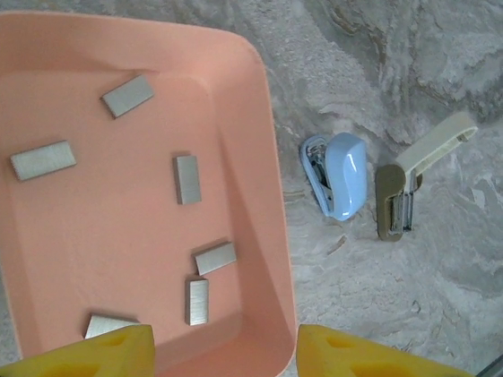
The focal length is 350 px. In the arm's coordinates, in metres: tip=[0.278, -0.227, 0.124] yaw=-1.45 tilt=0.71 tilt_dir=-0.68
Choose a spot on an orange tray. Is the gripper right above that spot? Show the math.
Orange tray: at (95, 237)
Spot straight below the gripper: (117, 282)
Error right in the image ≈ -0.011 m
Error up in the image ≈ 0.025 m
Image right, in the arm's axes = (cos(yaw), sin(yaw)) = (cos(-1.45), sin(-1.45)) = (0.121, -0.993)
Image up, in the arm's axes = (-sin(yaw), cos(yaw)) = (0.993, 0.121)
Move = error right * image right + error up * image up = -0.011 * (0.121, -0.993) + 0.025 * (0.993, 0.121) = (0.023, 0.014) m
Goal = tip + move = (0.278, -0.227) + (0.023, 0.014) = (0.301, -0.213) m
Length of the move = sqrt(0.023^2 + 0.014^2) = 0.027 m
Lined up (within 0.02 m)? 0.027 >= 0.02, so no
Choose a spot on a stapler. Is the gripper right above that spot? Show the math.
Stapler: at (334, 164)
Spot straight below the gripper: (117, 282)
Error right in the image ≈ 0.135 m
Error up in the image ≈ 0.070 m
Image right, in the arm's axes = (cos(yaw), sin(yaw)) = (cos(-1.45), sin(-1.45)) = (0.121, -0.993)
Image up, in the arm's axes = (-sin(yaw), cos(yaw)) = (0.993, 0.121)
Move = error right * image right + error up * image up = 0.135 * (0.121, -0.993) + 0.070 * (0.993, 0.121) = (0.086, -0.126) m
Goal = tip + move = (0.278, -0.227) + (0.086, -0.126) = (0.364, -0.353) m
Length of the move = sqrt(0.086^2 + (-0.126)^2) = 0.153 m
Lined up (within 0.02 m)? 0.153 >= 0.02, so no
